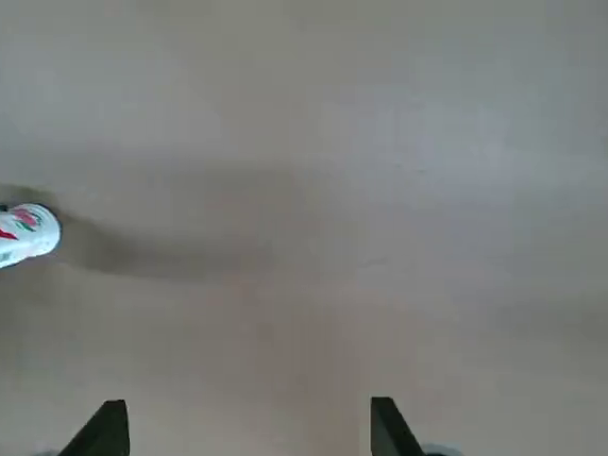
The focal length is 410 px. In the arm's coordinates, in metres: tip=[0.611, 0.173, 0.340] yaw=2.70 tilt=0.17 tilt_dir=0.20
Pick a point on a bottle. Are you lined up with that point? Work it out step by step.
Bottle: at (3, 241)
Spot straight below the gripper: (307, 243)
Gap right in the picture ≈ -0.306 m
Gap up in the picture ≈ 0.015 m
Picture right, in the arm's axes = (cos(yaw), sin(yaw)) = (cos(2.70), sin(2.70)) = (-0.904, 0.427)
Picture up, in the arm's axes = (-sin(yaw), cos(yaw)) = (-0.427, -0.904)
Move = gap right × picture right + gap up × picture up = -0.306 × (-0.904, 0.427) + 0.015 × (-0.427, -0.904) = (0.270, -0.144) m
Goal = tip + move = (0.611, 0.173) + (0.270, -0.144) = (0.881, 0.029) m
Length of the move = √(0.270² + (-0.144)²) = 0.306 m
Lined up (within 0.02 m)? 0.306 ≥ 0.02, so no
